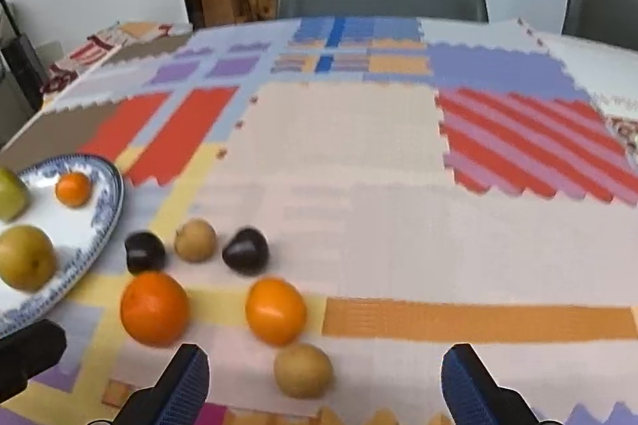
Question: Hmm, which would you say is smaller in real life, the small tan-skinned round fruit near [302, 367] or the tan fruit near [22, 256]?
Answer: the small tan-skinned round fruit

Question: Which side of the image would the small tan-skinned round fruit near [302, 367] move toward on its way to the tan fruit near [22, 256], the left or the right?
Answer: left

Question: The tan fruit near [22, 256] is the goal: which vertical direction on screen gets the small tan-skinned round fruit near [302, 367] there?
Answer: up

